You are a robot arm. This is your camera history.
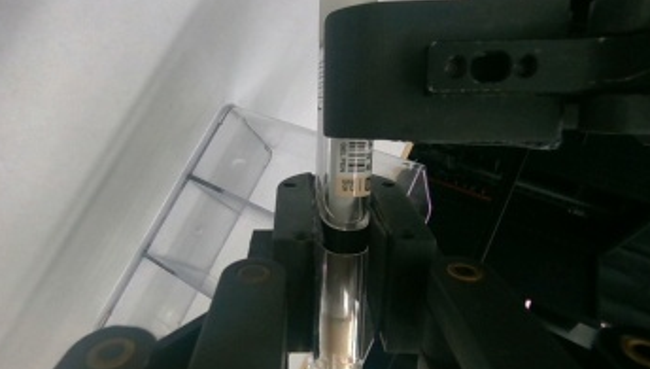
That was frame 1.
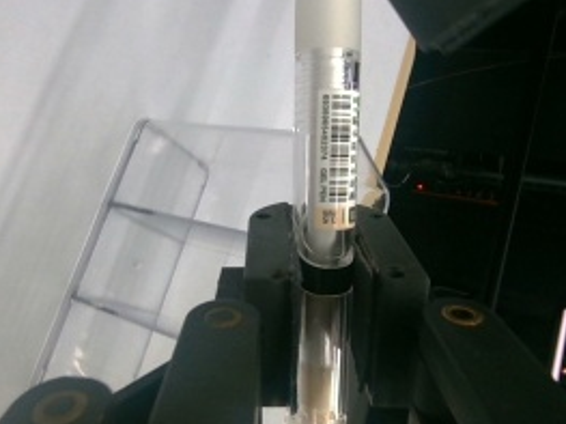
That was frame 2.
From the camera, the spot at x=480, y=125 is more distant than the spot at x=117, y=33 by 51.4 inches.
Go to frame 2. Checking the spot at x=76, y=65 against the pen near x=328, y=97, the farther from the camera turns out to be the spot at x=76, y=65.
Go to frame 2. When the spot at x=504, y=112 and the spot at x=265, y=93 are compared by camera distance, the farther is the spot at x=504, y=112.
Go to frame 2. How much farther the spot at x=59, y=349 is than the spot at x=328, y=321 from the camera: 3.9 inches.
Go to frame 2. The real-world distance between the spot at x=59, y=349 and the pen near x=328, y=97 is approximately 6.4 inches.
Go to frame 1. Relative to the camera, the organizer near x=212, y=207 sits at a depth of 8.5 inches.
